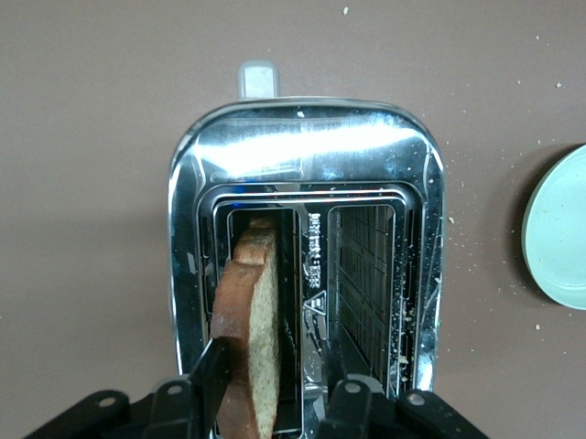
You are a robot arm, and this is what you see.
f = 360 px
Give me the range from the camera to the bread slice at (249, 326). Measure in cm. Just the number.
14.9
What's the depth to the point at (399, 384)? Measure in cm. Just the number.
21.0
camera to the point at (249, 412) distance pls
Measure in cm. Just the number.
15.1
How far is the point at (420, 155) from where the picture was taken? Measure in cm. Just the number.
18.5
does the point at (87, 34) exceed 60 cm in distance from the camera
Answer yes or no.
no
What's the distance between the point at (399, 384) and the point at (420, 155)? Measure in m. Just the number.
0.134
